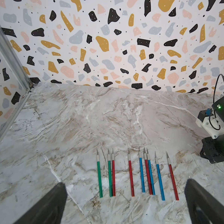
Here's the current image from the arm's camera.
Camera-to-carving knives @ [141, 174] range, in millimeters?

approx. 381 mm

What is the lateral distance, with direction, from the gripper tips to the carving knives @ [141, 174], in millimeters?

right 55 mm

